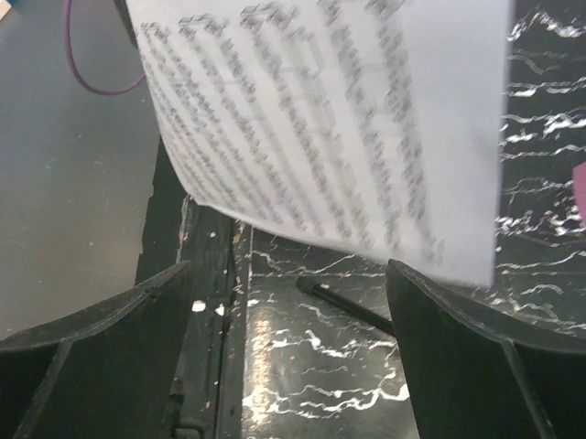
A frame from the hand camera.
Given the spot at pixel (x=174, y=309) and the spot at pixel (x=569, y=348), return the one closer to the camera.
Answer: Checking the spot at pixel (x=174, y=309) against the spot at pixel (x=569, y=348), the one with less depth is the spot at pixel (x=569, y=348).
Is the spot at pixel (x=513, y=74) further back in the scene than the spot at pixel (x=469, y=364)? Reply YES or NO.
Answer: YES.
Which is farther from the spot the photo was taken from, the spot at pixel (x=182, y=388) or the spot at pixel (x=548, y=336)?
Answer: Of the spot at pixel (x=182, y=388) and the spot at pixel (x=548, y=336), the one sitting further away is the spot at pixel (x=182, y=388).
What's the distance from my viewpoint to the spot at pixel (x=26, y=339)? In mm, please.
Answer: The camera sees the spot at pixel (x=26, y=339) at a depth of 69 mm.
